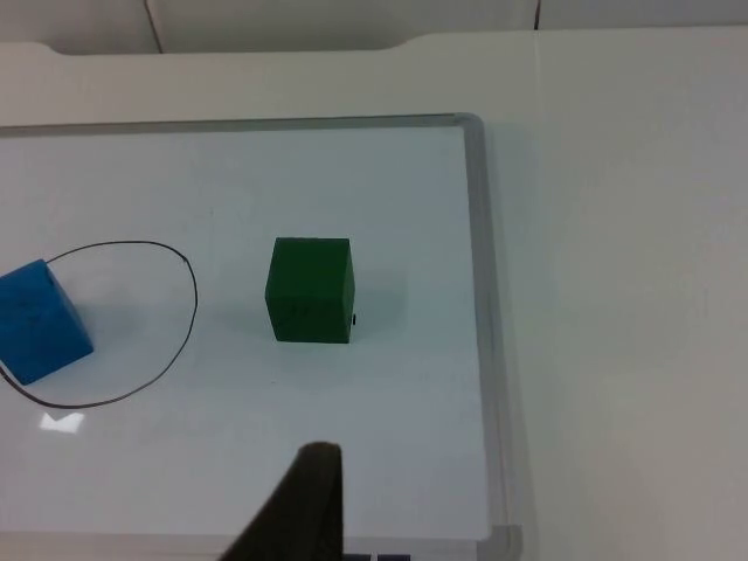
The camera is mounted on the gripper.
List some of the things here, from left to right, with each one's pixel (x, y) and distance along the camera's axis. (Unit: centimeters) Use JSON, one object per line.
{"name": "blue cube", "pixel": [42, 333], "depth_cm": 44.1}
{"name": "whiteboard", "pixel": [201, 449], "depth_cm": 42.5}
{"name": "green cube", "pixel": [310, 289], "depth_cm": 43.3}

